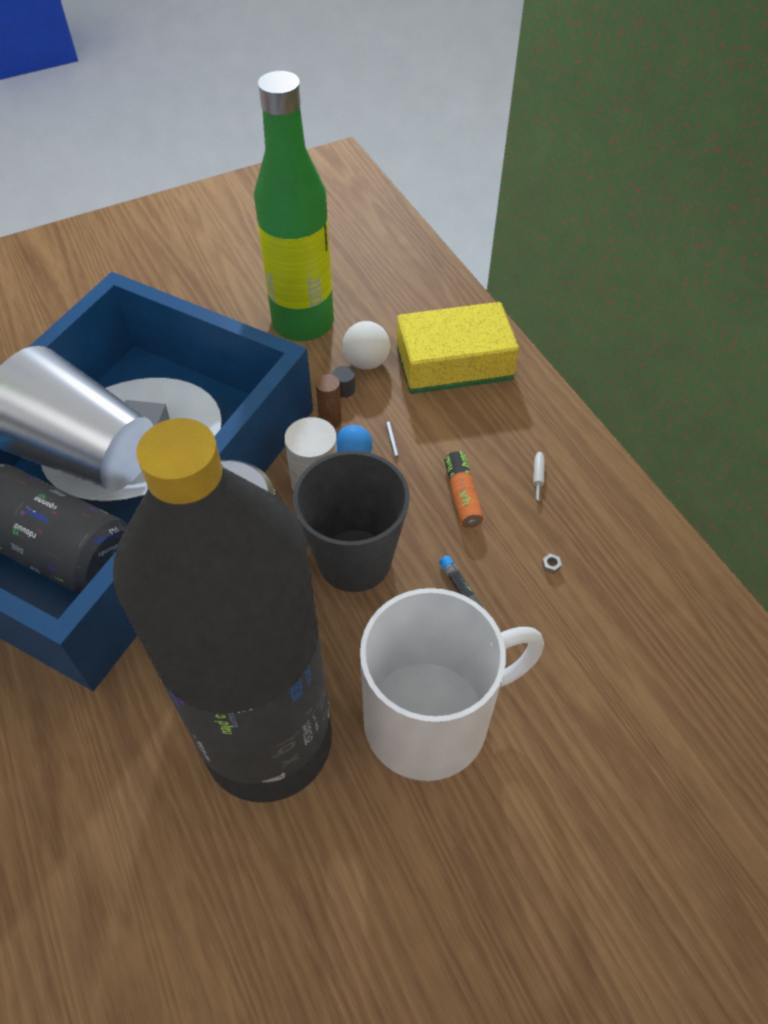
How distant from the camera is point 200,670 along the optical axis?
15.03 inches

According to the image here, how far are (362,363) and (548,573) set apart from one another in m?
0.252

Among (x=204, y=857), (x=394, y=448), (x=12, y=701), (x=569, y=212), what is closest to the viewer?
(x=204, y=857)

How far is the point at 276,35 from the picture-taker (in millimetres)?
2892

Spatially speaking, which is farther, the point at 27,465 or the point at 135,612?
the point at 27,465

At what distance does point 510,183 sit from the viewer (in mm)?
1149

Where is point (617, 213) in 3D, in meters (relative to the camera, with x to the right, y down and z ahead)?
(0.269, -0.344, 0.971)

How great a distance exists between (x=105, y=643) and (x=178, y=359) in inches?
11.59

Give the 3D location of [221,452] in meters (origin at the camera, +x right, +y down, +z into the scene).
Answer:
(-0.120, -0.044, 0.623)

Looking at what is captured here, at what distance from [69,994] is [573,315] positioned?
949 millimetres

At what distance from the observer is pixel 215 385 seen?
758 mm

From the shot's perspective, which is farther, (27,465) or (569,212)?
(569,212)

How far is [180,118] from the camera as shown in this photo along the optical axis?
2.596 m

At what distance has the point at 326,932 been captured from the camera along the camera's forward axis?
506 millimetres

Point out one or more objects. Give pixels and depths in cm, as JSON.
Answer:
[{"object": "nut", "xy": [554, 560], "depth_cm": 65.3}, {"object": "plug", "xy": [538, 474], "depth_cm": 69.4}]

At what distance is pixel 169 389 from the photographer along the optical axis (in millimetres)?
733

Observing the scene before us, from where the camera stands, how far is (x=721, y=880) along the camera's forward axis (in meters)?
0.523

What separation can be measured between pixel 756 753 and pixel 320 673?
0.311 meters
